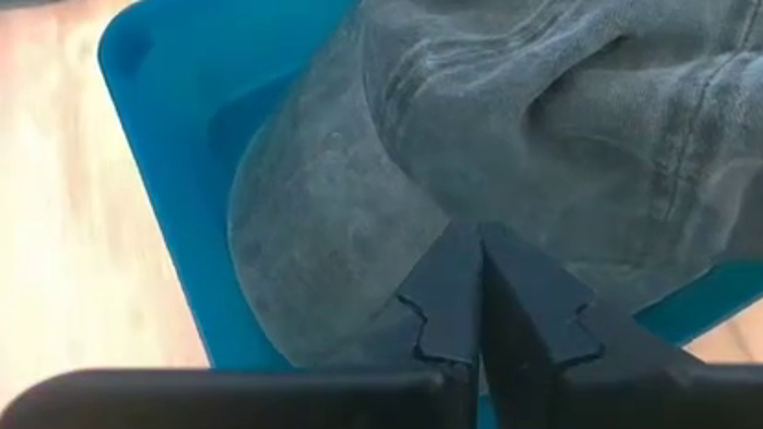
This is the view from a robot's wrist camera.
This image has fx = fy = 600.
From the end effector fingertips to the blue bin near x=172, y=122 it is 6.6 in.
